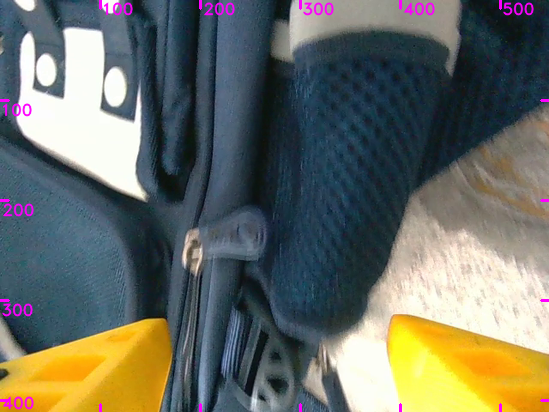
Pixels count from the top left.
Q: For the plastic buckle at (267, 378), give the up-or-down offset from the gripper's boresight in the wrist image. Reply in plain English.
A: Moving 1.5 centimeters down aligns it.
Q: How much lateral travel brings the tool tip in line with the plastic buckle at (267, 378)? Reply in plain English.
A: Approximately 0.4 centimeters to the left.
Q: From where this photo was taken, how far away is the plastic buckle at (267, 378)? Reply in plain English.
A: 9.8 centimeters or so.
